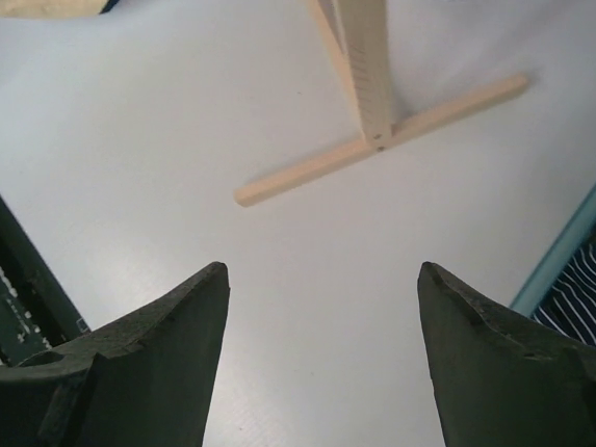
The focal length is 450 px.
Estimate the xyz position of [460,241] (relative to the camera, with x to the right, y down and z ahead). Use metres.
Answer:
(0.138, 0.015, 0.373)

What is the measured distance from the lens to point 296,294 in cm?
39.6

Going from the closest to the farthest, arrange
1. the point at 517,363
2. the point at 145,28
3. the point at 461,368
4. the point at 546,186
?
the point at 517,363
the point at 461,368
the point at 546,186
the point at 145,28

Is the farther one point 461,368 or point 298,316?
point 298,316

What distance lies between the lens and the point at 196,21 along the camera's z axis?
1.537 feet

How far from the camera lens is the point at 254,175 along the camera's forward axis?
1.394 feet

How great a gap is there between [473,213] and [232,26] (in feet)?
0.988

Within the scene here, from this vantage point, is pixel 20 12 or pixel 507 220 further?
pixel 20 12

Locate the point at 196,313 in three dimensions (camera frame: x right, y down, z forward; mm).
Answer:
(-25, 22, 112)

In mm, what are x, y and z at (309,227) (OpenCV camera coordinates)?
(11, 3, 404)

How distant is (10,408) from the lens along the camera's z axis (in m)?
0.049

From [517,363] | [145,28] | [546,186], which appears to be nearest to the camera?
[517,363]

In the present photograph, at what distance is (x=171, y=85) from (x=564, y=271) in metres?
0.391

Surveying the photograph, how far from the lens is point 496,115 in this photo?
384mm

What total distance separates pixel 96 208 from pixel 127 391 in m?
0.419

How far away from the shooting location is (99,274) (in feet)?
1.450

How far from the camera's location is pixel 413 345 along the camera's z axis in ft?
1.204

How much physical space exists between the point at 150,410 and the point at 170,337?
0.57 inches

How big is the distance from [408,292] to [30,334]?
359mm

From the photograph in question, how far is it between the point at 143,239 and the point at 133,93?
154mm

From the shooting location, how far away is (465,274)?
0.368 metres

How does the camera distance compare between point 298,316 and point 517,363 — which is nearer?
point 517,363

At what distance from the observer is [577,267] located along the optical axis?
0.926 feet
